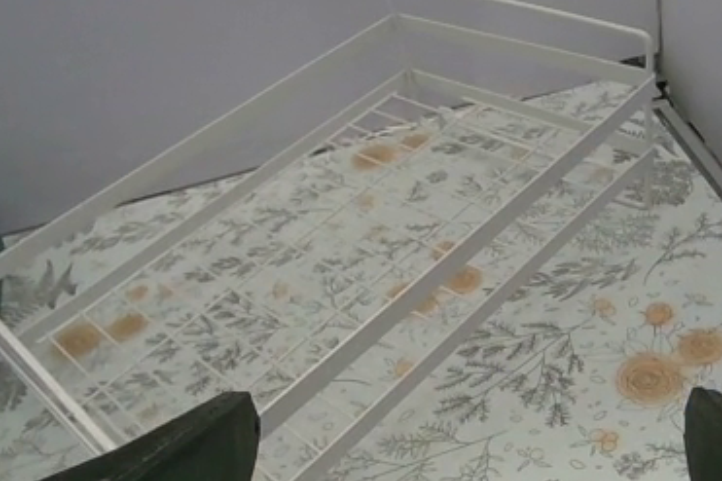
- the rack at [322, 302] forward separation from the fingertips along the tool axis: 28.5 centimeters.
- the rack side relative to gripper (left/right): Left.
